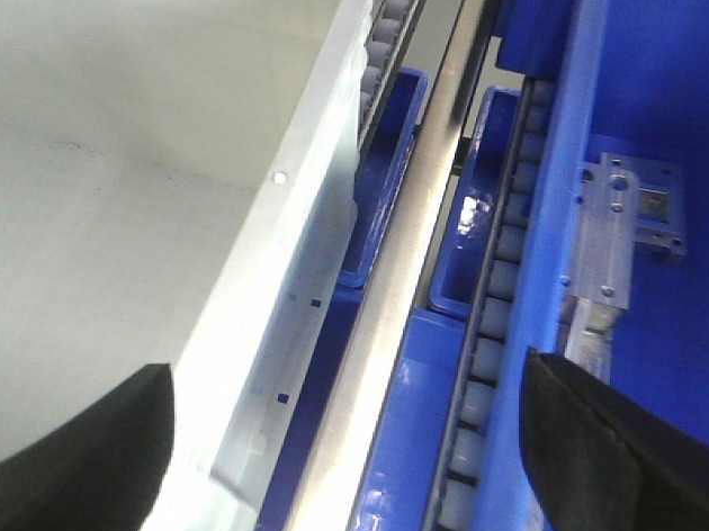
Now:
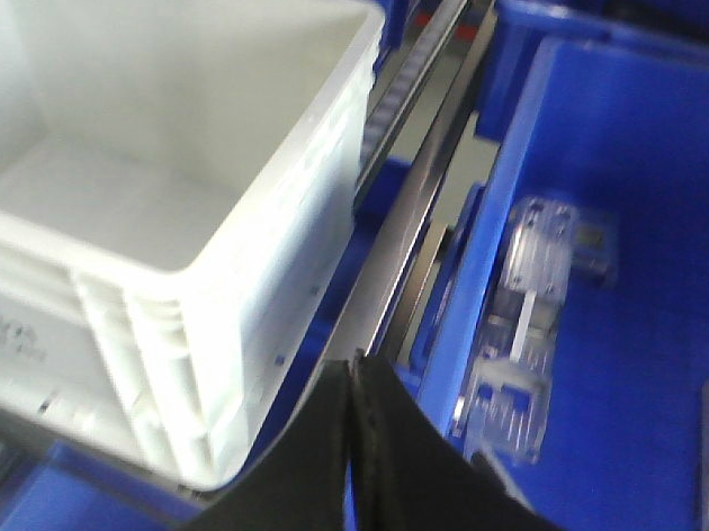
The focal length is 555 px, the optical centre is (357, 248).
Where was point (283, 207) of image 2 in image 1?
[262, 292]
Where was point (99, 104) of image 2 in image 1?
[18, 82]
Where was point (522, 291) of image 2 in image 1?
[575, 295]
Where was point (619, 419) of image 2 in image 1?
hidden
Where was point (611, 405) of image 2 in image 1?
[681, 424]
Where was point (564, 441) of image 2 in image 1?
hidden
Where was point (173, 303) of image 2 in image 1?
hidden
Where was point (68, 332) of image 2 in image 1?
hidden
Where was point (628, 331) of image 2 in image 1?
[698, 321]
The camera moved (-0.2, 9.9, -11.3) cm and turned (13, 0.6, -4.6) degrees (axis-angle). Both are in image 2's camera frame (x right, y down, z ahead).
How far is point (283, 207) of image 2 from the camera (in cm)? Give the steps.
Match in image 1: (262, 292)
Lens distortion: small
Without the rotation = (262, 292) rotated by (-13, -0.6, 4.6) degrees = (243, 415)
Disparity in y = 415 − 207 = 208 px
Pixels from centre = 415 − 248 = 167 px
Depth = (focal length × move down − pixels from centre × move ahead) / disparity = (555 × 9.9 − 167 × (-11.3)) / 208 = (5494.5 − (-1887.1)) / 208 = 7381.6 / 208 = 35.5 cm
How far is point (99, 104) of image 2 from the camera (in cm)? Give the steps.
Match in image 1: (18, 82)
Lens distortion: small
Without the rotation = (18, 82) rotated by (-13, -0.6, 4.6) degrees = (35, 186)
Disparity in y = 186 − 104 = 82 px
Pixels from centre = 186 − 248 = -62 px
Depth = (focal length × move down − pixels from centre × move ahead) / disparity = (555 × 9.9 − (-62) × (-11.3)) / 82 = (5494.5 − 700.6) / 82 = 4793.9 / 82 = 58.5 cm
